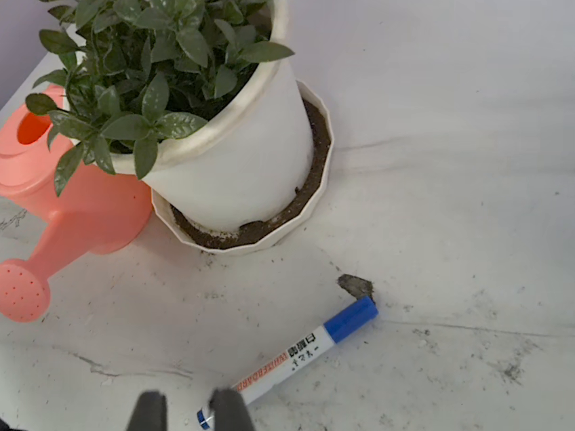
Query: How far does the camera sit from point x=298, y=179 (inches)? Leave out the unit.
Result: 14.2
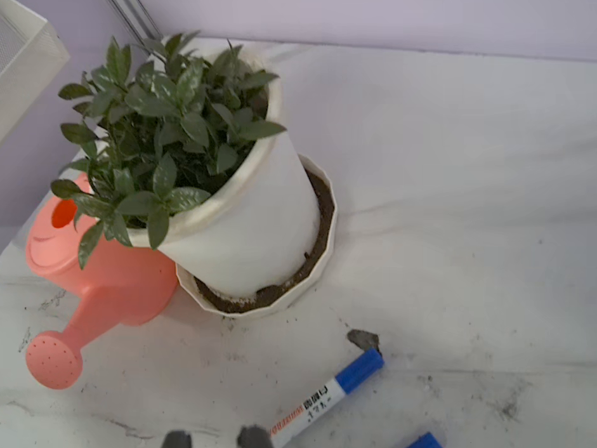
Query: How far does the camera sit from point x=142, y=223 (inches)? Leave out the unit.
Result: 10.0
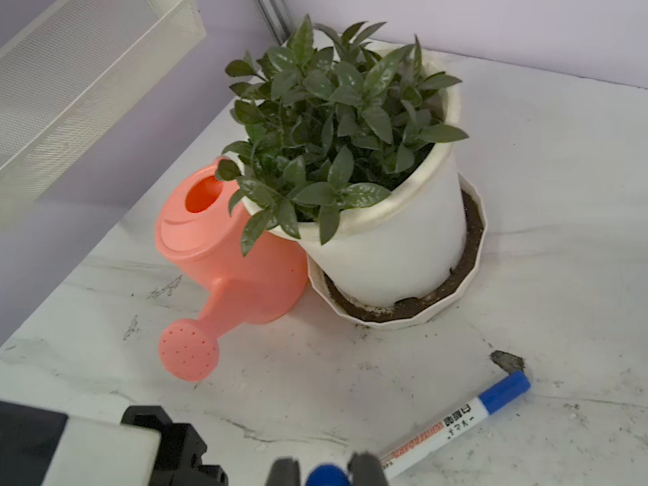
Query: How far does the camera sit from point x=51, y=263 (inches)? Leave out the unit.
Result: 25.0
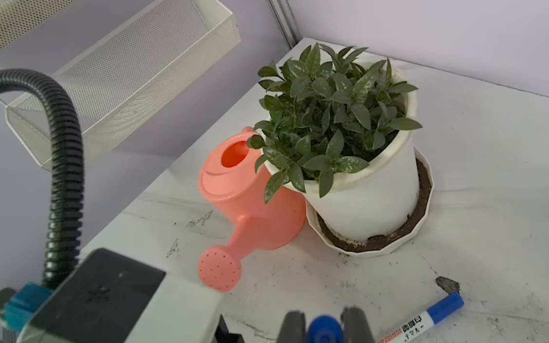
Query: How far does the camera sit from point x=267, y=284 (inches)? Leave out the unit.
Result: 16.6
